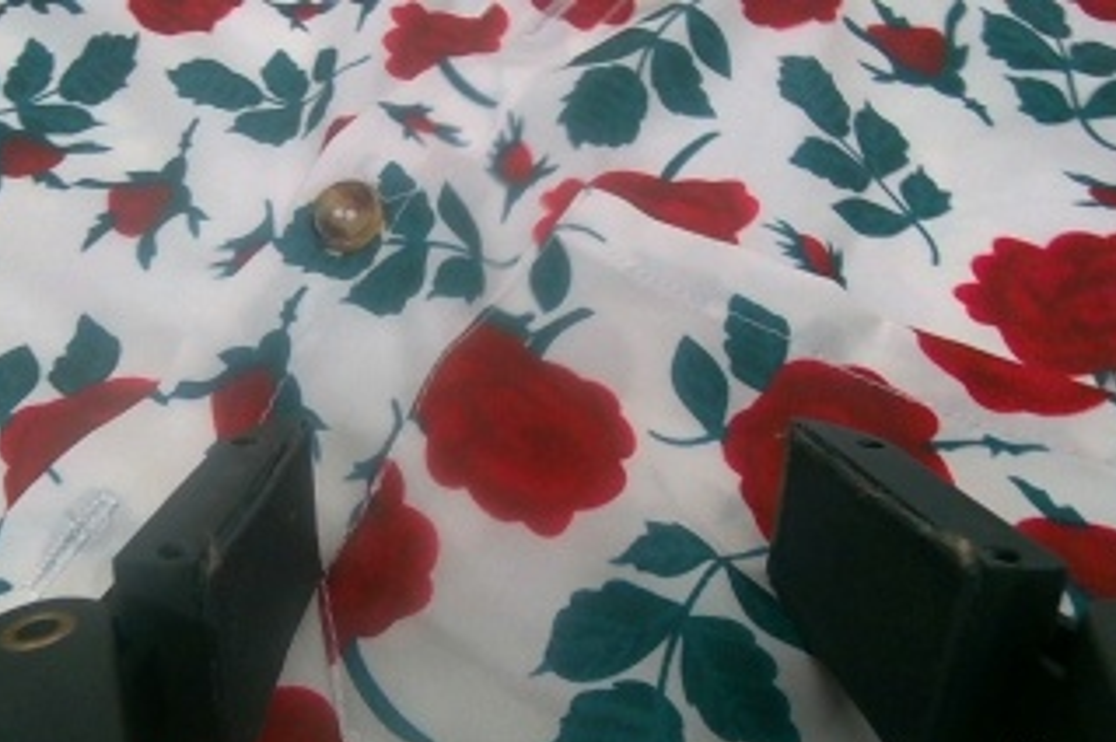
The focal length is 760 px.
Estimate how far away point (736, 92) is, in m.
0.165
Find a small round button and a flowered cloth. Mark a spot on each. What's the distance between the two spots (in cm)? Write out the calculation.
Small round button: at (348, 215), depth ≈ 14.7 cm
Flowered cloth: at (519, 421), depth ≈ 13.3 cm
Gap across the image ≈ 5.1 cm
Depth gap = 14.7 - 13.3 = 1.4 cm
Distance = √(gap across the image² + depth gap²) = √(5.1² + 1.4²) = 5.3 cm
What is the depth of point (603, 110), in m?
0.162
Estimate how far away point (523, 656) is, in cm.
11.9
